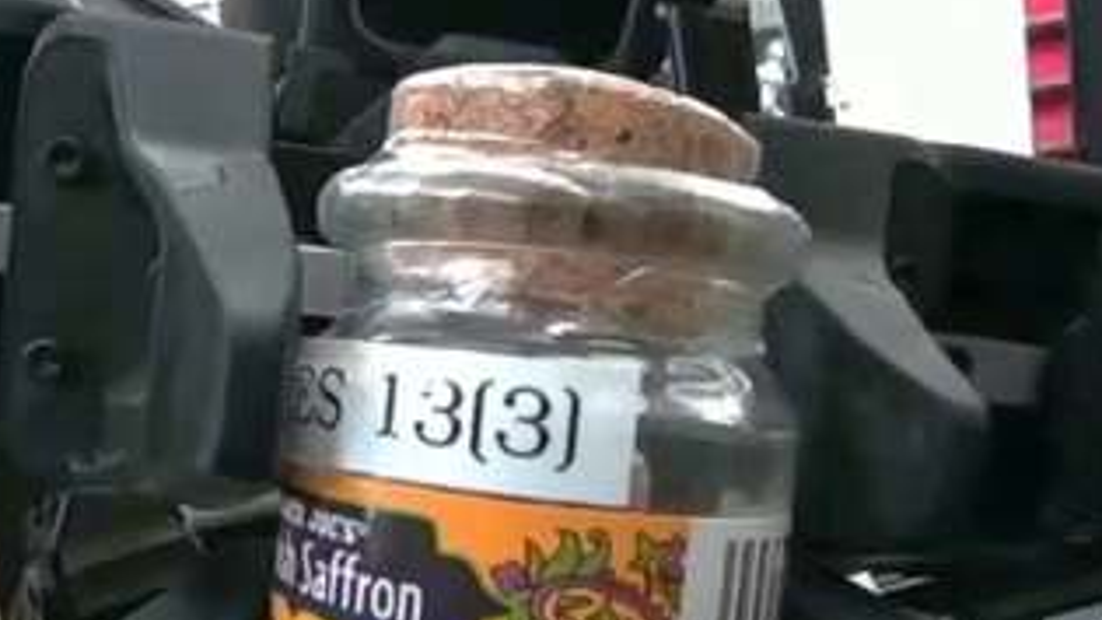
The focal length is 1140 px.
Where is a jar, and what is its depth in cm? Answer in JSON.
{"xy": [544, 425], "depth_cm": 8.0}
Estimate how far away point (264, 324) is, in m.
0.08
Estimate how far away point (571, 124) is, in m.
0.08
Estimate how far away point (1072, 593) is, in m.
0.66
